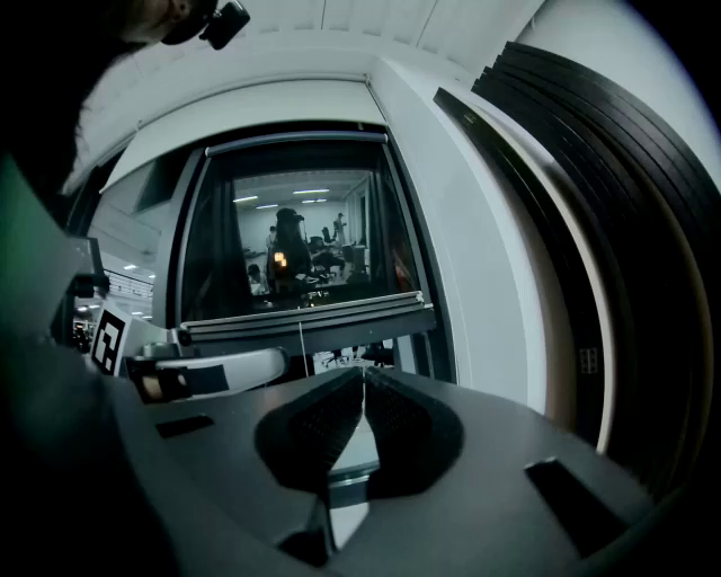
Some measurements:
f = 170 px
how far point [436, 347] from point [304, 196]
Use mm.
725 mm
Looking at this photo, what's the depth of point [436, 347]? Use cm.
56.0 cm
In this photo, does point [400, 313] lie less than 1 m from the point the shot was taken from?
yep
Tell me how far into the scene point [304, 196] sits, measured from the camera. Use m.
0.564 m
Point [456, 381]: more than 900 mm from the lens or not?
nope
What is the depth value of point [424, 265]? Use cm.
57.4 cm
